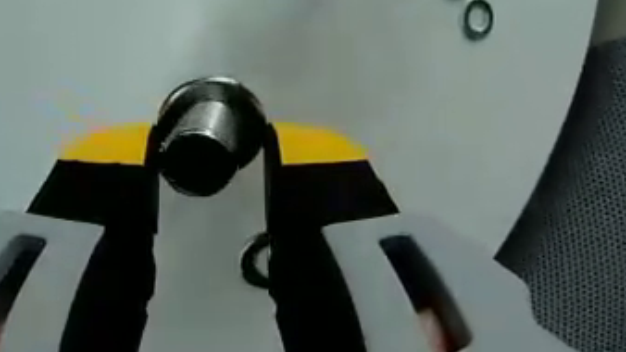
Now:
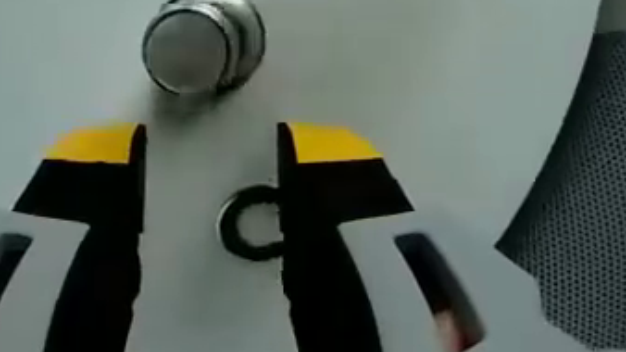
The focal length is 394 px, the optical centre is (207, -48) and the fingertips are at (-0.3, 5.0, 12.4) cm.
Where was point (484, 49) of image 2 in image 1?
[473, 100]
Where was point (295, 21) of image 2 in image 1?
[295, 86]
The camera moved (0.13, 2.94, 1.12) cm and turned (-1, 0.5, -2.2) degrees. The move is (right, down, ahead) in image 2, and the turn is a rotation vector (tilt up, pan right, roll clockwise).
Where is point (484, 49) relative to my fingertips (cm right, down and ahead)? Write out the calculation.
Match in image 1: (473, 100)
Lens distortion: too large to triangulate
Estimated depth ≈ 13.1 cm
Right of the camera ≈ 11.6 cm
Down from the camera ≈ 4.0 cm
Offset = (right, down, depth) − fingertips = (11.6, 4.0, 13.1) − (-0.3, 5.0, 12.4) = (11.9, -1.0, 0.7) cm
If I closed now, would that point be between the fingertips? no
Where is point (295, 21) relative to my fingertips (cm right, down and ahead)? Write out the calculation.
Match in image 1: (295, 86)
Lens distortion: too large to triangulate
Estimated depth ≈ 14.0 cm
Right of the camera = (x − centre x) × depth / focal length = (295 − 207) × 14.0 / 394 = 3.1 cm
Down from the camera = (y − centre y) × depth / focal length = (21 − (-48)) × 14.0 / 394 = 2.5 cm
Offset = (right, down, depth) − fingertips = (3.1, 2.5, 14.0) − (-0.3, 5.0, 12.4) = (3.4, -2.5, 1.6) cm
If I closed now, would that point be between the fingertips? no
